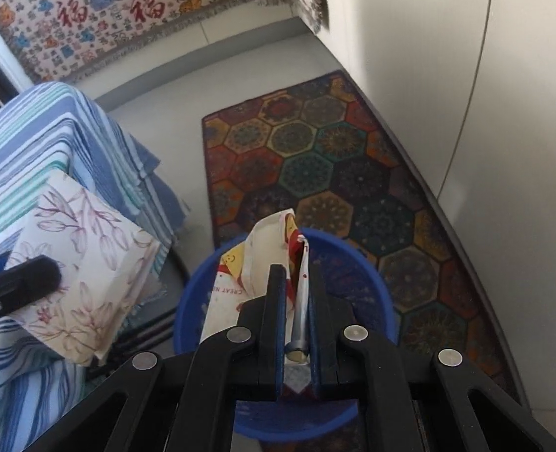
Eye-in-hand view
- Depth of the surface at x=450, y=288 from the viewer? I need it in centimeters.
= 53.4
- How far into the scene is the blue bin at pixel x=344, y=260, counting from the camera? I need it in centimeters. If something is missing from the image, reply N/A.
= 36.6
